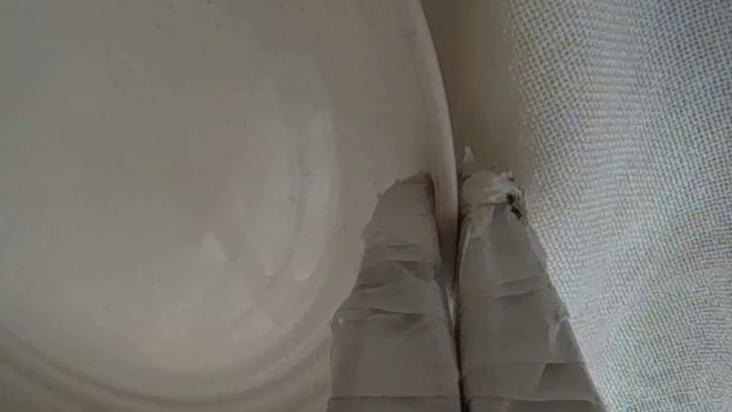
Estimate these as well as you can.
Which has the lower depth value, the spot at column 48, row 8 or the spot at column 622, row 238? Reply in plain English.

The spot at column 622, row 238 sits closer.

The plate seen at column 41, row 159 — depth? Round it. Reply in plain English.

0.20 meters.

In this photo, does the spot at column 295, row 241 lie less than 0.07 meters from the point the shot was taken from? Reply YES or NO.

NO.

Which has the larger depth value, the spot at column 18, row 273 or the spot at column 135, row 48? Reply in plain English.

I think the spot at column 18, row 273.

What's the distance to the spot at column 290, row 62 from the camera position? Round it. Reply in plain English.

Estimated at 0.15 meters.

Check whether the distance from the camera to the spot at column 115, row 26 exceeds 0.1 meters. Reply YES or NO.

YES.

Give an estimate of the distance between the spot at column 622, row 238 and the plate seen at column 41, row 159. Round it. Reply in plain English.

Somewhere around 0.16 meters.

